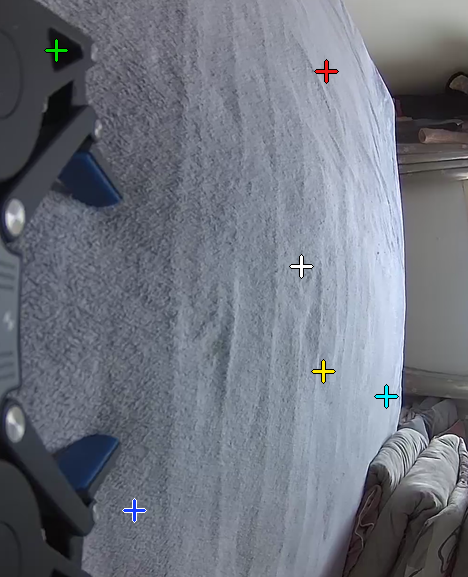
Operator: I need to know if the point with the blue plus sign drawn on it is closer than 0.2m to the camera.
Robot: yes
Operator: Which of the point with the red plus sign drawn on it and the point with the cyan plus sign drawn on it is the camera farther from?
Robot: the point with the cyan plus sign drawn on it
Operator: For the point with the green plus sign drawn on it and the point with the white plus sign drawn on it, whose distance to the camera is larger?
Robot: the point with the white plus sign drawn on it
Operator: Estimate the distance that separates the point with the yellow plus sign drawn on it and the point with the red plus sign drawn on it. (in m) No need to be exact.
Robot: 0.47m
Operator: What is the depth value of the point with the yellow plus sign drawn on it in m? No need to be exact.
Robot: 0.39m
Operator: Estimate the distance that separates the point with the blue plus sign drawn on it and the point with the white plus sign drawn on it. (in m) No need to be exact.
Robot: 0.25m
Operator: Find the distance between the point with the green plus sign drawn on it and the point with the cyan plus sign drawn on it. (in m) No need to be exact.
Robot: 1.05m
